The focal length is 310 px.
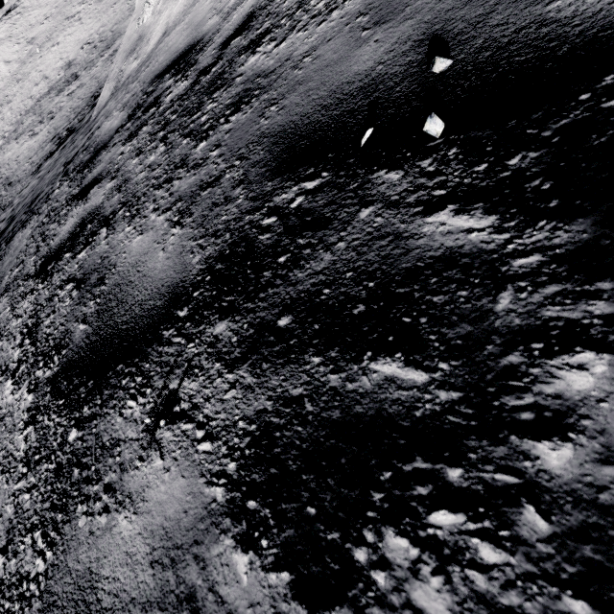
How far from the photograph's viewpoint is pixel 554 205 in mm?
676

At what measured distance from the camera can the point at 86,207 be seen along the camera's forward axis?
309 centimetres

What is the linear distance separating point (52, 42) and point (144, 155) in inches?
2495

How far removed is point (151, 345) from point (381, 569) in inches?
44.9

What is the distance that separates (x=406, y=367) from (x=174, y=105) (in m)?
3.53

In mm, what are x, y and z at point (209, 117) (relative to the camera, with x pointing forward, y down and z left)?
(2262, -1396, 717)

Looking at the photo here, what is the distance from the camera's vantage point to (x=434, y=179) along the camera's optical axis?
2.91 feet

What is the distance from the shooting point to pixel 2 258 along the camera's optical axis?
17.0 ft

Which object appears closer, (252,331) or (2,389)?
(252,331)

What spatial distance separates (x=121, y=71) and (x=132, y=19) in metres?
1.25

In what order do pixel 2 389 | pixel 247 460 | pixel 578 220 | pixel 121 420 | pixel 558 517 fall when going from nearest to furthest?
pixel 558 517
pixel 578 220
pixel 247 460
pixel 121 420
pixel 2 389

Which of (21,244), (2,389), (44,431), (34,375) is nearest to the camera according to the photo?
(44,431)

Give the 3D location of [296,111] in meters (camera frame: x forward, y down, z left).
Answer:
(1.54, -0.98, 0.05)

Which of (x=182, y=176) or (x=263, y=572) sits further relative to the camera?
(x=182, y=176)

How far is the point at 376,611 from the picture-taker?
1.65 feet

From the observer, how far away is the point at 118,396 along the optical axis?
1.26 m

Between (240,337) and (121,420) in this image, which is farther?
(121,420)

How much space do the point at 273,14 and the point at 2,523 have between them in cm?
361

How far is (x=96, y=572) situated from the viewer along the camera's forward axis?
2.98 ft

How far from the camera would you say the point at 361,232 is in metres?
0.95

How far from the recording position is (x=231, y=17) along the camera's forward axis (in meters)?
3.12

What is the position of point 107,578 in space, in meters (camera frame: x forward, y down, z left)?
(0.88, 0.77, 0.57)

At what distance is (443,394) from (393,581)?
33 cm
